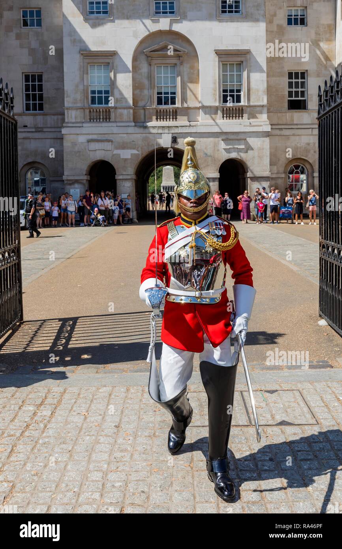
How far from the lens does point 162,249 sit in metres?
4.14

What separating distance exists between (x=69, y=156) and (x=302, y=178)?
42.5 ft

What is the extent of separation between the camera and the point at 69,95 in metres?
32.0

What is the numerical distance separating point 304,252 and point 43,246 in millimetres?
7997

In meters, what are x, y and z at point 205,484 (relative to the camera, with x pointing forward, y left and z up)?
(3.85, -0.21, -1.28)

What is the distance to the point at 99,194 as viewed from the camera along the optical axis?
34.1m

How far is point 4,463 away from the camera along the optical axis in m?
4.13

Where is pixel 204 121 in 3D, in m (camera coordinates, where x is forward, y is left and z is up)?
(32.22, -1.70, 7.82)

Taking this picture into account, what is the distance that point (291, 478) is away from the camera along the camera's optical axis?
3.89 metres

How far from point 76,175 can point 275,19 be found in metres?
14.2

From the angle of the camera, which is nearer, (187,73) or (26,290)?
(26,290)

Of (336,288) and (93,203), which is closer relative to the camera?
(336,288)

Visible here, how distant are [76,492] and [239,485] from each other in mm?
980

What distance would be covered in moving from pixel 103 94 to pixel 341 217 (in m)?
27.0

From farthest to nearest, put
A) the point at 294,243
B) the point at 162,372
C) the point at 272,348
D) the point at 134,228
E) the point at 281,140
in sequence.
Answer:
1. the point at 281,140
2. the point at 134,228
3. the point at 294,243
4. the point at 272,348
5. the point at 162,372

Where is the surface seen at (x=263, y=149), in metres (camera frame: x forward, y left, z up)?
(32.44, -4.73, 6.39)

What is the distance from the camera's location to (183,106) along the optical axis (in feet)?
106

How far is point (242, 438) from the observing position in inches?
178

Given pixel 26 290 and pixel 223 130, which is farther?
pixel 223 130

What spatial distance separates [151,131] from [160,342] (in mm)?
26012

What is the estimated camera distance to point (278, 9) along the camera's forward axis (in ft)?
115

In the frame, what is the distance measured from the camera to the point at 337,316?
7578 mm

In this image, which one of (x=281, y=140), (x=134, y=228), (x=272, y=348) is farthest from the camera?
(x=281, y=140)
